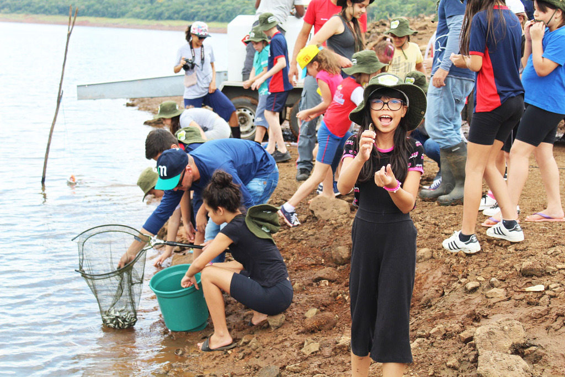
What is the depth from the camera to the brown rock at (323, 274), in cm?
458.2
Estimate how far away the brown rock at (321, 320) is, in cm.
391.6
